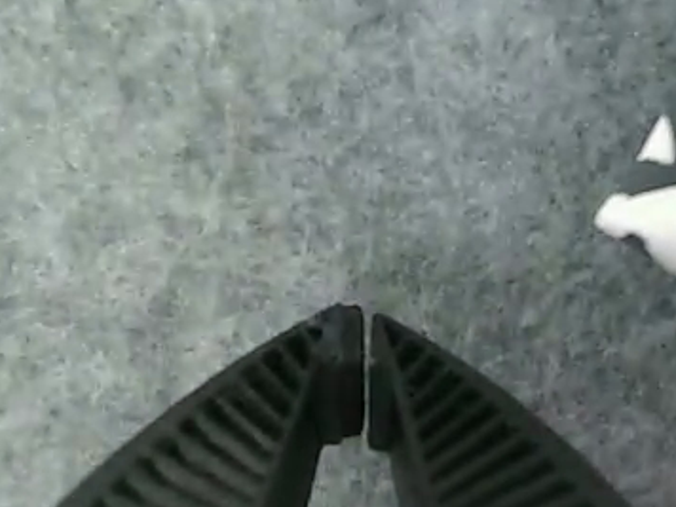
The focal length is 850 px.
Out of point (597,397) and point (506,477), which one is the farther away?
point (597,397)
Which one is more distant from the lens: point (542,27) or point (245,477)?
point (542,27)
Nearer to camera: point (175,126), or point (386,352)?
point (386,352)
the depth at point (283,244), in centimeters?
approx. 14.0 centimeters
